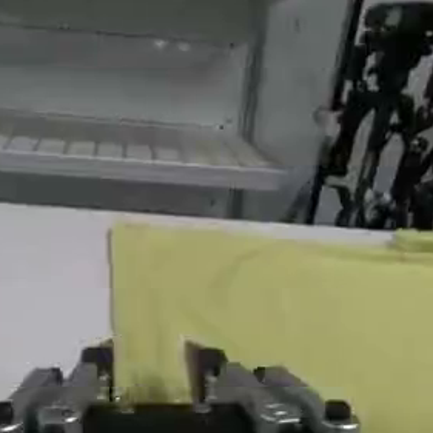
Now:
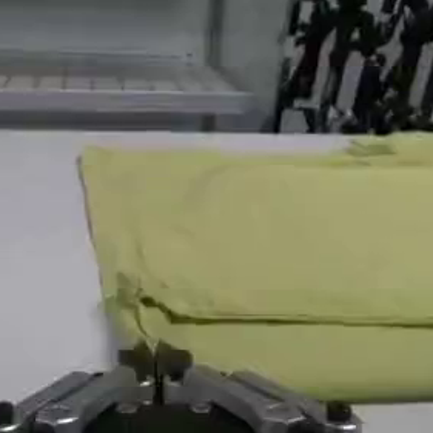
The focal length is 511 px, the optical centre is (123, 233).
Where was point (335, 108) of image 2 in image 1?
[372, 189]
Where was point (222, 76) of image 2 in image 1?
[257, 150]
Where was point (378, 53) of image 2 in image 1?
[419, 137]
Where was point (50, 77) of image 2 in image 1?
[81, 142]
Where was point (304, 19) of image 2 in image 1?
[344, 98]
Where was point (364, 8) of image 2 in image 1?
[404, 92]
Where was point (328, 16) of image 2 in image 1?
[367, 97]
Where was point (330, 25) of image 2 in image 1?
[368, 106]
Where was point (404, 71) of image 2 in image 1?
out of view
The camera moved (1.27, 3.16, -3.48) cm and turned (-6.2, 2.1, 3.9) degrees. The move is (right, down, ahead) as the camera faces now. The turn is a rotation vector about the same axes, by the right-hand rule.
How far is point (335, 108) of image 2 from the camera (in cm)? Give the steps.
Same point in image 1: (372, 189)
Lens distortion: small
Corrected for the turn = (372, 189) rotated by (6.2, -2.1, -3.9) degrees = (348, 117)
Shift in x = 348 - 335 = 13 px
Pixels from centre = 348 - 123 = 225 px
Depth = (focal length * move right - pixels from centre * move ahead) / shift = (511 * 1.27 - 225 * (-3.48)) / 13 = (648.97 - (-783)) / 13 = 1431.97 / 13 = 110.2 cm
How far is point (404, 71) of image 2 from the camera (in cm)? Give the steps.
Same point in image 1: out of view, so can't triangulate
Depth by eye ~ 113.9 cm
